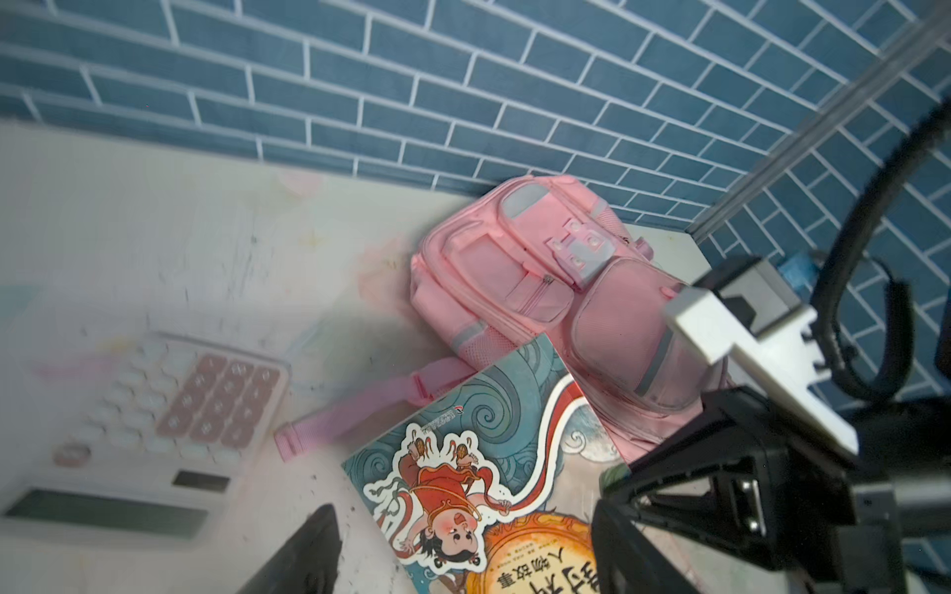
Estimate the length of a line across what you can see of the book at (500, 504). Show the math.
Real span ≈ 14.4 cm
Edge pixels: (403, 565), (609, 438)
Apparent span = √((609 - 403)² + (565 - 438)²) = 242 px
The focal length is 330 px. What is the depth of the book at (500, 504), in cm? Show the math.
Depth = focal length · real span / apparent span = 330 · 14.4 / 242 = 19.6 cm
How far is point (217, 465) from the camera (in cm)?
24.4
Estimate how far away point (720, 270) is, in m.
0.167
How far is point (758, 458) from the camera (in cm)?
16.0
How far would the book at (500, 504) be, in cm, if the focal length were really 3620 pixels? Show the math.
Depth = focal length · real span / apparent span = 3620 · 14.4 / 242 = 215.4 cm
